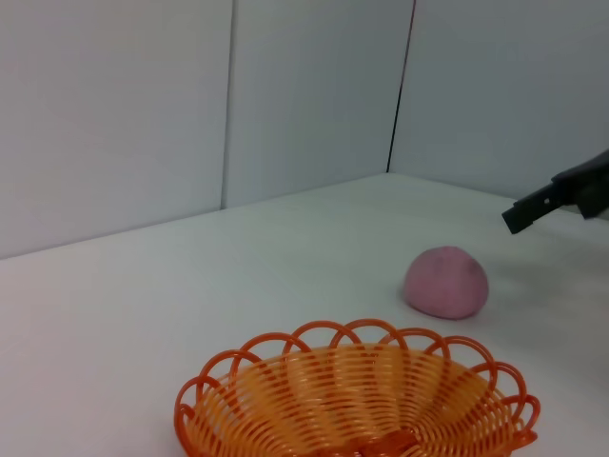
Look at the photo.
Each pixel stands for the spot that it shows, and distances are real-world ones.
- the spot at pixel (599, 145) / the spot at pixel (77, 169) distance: 650 mm
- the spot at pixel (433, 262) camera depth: 436 mm
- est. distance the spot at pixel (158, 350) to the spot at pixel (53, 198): 199 mm
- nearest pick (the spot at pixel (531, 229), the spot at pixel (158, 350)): The spot at pixel (158, 350)
